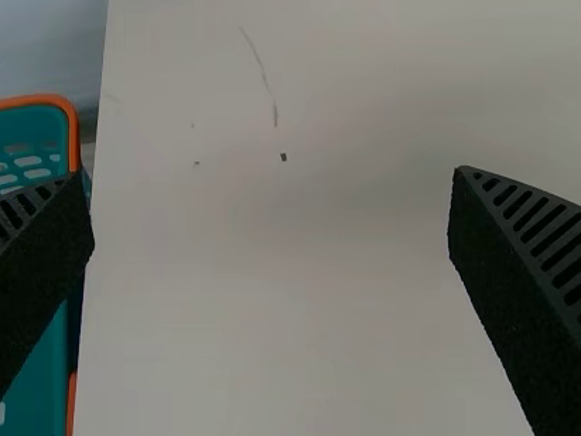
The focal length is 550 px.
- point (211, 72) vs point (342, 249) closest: Point (342, 249).
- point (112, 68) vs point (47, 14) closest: Point (112, 68).
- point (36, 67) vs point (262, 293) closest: Point (262, 293).
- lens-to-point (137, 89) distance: 40.1 cm.
